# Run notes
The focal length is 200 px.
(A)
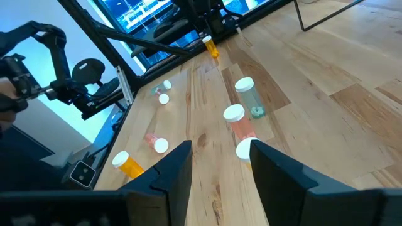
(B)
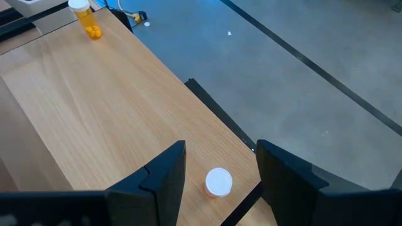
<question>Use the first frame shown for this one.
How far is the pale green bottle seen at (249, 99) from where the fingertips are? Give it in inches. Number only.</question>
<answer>7.7</answer>
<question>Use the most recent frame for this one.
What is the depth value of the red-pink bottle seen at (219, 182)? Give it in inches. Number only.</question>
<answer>7.7</answer>
